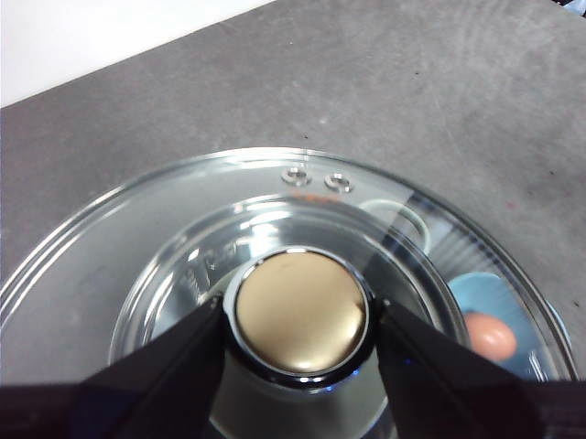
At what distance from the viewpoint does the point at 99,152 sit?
54.6cm

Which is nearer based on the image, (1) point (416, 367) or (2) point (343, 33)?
(1) point (416, 367)

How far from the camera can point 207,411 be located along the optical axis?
104 millimetres

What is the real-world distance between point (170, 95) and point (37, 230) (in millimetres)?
260

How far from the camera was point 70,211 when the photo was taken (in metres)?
0.495

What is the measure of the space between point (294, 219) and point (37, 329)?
122 millimetres

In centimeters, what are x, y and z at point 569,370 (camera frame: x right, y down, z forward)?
(10.6, 5.9, 16.3)

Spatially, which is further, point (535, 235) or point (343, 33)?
point (343, 33)

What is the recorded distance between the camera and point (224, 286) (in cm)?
16.9

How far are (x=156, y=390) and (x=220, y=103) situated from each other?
571 mm

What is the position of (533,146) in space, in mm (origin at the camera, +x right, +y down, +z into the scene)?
(322, -101, 576)

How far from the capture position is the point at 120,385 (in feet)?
0.255

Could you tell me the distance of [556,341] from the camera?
172 mm

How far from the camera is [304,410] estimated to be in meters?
0.124

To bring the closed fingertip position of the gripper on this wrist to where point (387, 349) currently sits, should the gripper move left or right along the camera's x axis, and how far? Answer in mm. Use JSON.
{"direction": "right", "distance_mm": 23}

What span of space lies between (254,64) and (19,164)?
357 millimetres

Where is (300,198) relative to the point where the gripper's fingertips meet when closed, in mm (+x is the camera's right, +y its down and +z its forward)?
(1, -38, 82)

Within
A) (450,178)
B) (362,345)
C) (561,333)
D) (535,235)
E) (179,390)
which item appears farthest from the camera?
(450,178)

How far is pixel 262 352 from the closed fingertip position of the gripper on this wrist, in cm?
3.1

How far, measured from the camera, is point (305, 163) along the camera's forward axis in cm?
22.5

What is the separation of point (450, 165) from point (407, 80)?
176 mm

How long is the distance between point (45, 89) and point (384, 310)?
26.25 inches

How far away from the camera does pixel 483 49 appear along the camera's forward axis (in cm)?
69.6

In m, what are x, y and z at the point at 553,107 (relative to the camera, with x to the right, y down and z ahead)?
(0.378, -0.168, 0.622)

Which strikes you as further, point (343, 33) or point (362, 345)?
point (343, 33)

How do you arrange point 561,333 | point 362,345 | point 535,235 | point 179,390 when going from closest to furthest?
point 179,390 < point 362,345 < point 561,333 < point 535,235

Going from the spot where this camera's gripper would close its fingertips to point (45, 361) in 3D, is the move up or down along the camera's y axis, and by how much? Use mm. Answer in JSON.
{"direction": "down", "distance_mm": 34}
